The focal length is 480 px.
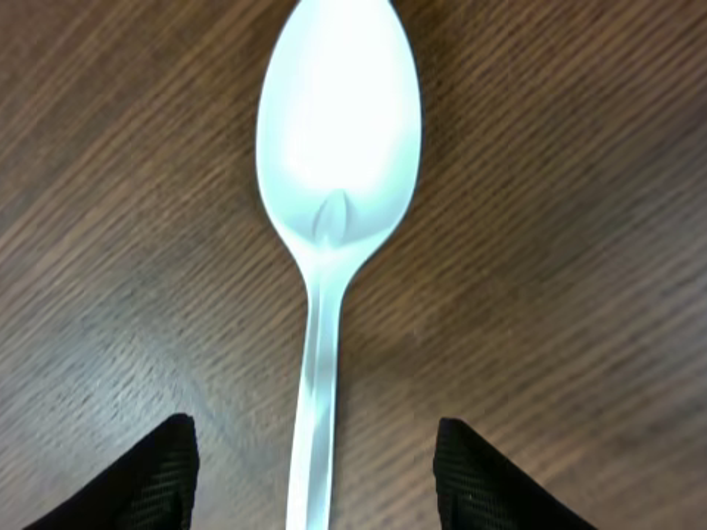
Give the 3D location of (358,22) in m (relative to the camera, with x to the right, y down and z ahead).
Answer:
(0.001, -0.053, 0.104)

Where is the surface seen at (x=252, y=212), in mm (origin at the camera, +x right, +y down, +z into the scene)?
(-26, -13, 122)

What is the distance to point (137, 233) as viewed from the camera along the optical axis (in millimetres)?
126

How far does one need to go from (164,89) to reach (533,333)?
111 mm

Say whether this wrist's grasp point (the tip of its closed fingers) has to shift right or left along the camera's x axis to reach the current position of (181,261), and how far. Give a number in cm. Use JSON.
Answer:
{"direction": "left", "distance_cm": 3.8}

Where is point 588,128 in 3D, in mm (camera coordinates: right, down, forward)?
(53, -31, 111)

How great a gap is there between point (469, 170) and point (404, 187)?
17 millimetres

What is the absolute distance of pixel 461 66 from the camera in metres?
0.11

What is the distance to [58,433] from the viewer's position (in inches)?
5.35

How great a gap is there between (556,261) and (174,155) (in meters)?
0.10

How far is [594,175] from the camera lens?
0.11 m

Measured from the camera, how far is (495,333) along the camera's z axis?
0.389 feet

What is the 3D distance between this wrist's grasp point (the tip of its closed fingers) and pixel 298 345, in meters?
0.03

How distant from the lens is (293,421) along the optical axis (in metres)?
0.13

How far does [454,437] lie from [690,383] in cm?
6.7

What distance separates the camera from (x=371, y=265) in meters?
0.12

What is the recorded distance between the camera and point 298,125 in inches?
4.24

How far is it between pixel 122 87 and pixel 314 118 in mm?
56

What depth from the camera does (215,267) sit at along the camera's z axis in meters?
0.12

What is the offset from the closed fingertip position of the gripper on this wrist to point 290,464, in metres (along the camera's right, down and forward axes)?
(-0.009, 0.020, 0.034)

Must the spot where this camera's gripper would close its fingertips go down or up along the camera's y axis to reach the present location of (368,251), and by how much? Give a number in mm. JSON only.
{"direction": "up", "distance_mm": 38}

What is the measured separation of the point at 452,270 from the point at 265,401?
0.197 feet
